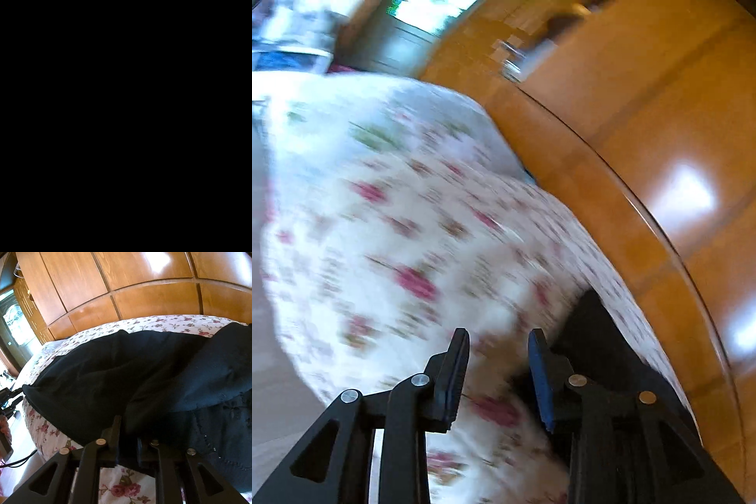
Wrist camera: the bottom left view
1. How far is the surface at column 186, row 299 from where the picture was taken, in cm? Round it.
37 cm.
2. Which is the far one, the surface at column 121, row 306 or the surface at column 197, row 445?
The surface at column 121, row 306.
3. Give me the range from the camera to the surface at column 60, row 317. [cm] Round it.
73 cm.
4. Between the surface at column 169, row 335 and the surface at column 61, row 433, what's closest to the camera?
The surface at column 61, row 433.
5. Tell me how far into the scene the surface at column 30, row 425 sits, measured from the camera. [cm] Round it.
19 cm.
